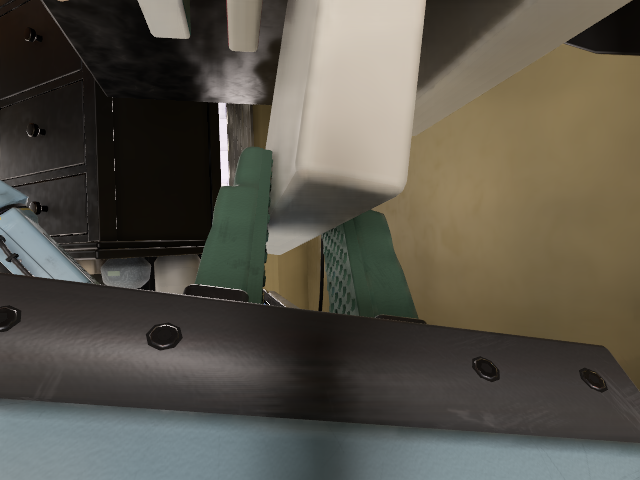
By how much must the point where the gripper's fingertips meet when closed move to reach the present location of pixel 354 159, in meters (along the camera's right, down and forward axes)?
(0.014, 0.009, -0.083)

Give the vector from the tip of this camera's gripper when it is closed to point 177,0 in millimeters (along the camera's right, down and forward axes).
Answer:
(-61, -95, 50)

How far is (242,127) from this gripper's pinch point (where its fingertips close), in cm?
134.5

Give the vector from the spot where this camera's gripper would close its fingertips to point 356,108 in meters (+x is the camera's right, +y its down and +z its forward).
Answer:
(0.015, 0.000, -0.082)

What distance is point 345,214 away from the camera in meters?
0.09

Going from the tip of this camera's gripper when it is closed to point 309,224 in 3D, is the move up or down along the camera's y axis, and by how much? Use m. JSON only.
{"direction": "down", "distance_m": 0.018}

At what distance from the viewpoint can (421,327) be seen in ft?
0.23

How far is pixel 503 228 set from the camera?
438 mm

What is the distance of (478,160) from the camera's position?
475 mm

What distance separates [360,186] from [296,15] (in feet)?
0.30

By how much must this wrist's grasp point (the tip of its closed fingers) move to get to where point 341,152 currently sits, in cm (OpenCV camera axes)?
(1.2, 0.8, -8.3)

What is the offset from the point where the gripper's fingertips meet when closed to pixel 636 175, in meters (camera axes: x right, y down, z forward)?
(0.239, -0.025, 0.149)

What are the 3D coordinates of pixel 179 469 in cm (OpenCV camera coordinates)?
(-1.5, 2.5, 4.4)

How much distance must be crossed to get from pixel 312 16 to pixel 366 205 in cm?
3.7

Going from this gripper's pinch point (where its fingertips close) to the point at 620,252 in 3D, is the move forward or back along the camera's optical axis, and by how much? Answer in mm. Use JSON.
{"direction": "forward", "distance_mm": 163}

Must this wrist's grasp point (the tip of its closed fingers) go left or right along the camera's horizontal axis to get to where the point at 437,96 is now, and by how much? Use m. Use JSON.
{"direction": "right", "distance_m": 0.059}

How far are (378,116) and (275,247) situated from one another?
0.451 ft

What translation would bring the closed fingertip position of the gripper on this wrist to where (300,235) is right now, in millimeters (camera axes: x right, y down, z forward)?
(2, 20, -9)

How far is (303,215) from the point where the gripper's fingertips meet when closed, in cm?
5.2

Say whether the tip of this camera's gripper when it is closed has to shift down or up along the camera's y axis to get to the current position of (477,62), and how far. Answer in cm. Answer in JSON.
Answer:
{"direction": "up", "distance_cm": 4.0}
